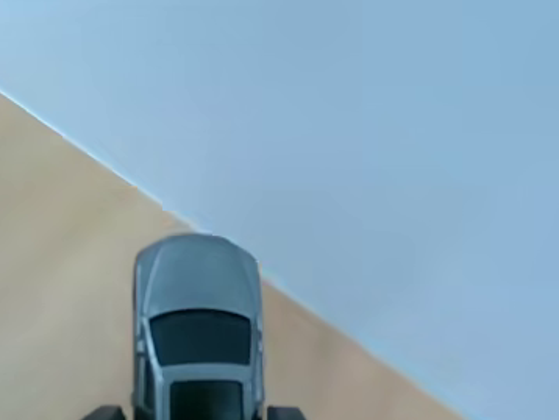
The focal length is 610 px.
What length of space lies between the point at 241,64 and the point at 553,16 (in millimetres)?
114

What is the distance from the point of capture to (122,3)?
255 millimetres

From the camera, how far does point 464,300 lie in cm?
25.4

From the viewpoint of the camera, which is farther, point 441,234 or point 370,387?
point 370,387

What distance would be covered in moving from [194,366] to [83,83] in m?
0.236

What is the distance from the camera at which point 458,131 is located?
0.672 feet

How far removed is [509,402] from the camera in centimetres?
28.0

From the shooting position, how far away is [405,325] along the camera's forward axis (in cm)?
28.8

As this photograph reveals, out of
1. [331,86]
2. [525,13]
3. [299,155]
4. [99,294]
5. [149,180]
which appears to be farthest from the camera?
[149,180]

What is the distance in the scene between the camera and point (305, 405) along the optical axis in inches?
11.74

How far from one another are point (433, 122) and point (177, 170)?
0.479 feet

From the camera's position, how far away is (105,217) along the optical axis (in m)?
0.333

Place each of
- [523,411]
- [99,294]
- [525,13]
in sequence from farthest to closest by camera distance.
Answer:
[99,294]
[523,411]
[525,13]

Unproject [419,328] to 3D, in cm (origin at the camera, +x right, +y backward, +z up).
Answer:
(6.6, -28.3, -5.6)

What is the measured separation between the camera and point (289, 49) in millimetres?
222

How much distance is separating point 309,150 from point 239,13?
0.059 m

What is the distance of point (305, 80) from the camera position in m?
0.227

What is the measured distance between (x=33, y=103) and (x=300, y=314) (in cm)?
19.3

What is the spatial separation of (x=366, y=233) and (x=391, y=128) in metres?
0.058

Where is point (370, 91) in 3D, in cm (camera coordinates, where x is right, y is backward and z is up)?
(3.1, -21.4, 4.0)

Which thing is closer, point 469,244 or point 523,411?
point 469,244

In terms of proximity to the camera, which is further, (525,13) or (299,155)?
(299,155)

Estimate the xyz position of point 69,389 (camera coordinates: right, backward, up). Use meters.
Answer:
(-0.099, -0.276, -0.085)
